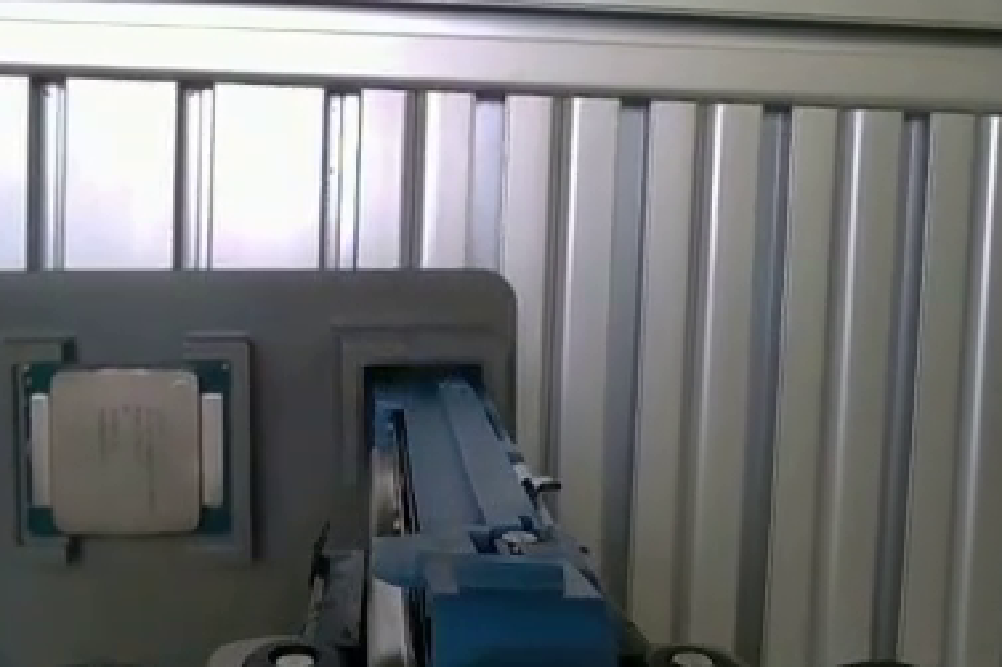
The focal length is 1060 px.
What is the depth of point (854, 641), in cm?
30.3
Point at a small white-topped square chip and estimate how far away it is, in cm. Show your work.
Pixel: (120, 426)
Endpoints: (124, 370), (124, 535)
Size in the image = 535 - 370 = 165 px
True size ≈ 4.3 cm
Depth = focal length * true size / size in the image = 1060 * 4.3 / 165 = 27.6 cm
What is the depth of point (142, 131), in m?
0.29
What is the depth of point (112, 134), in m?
0.29
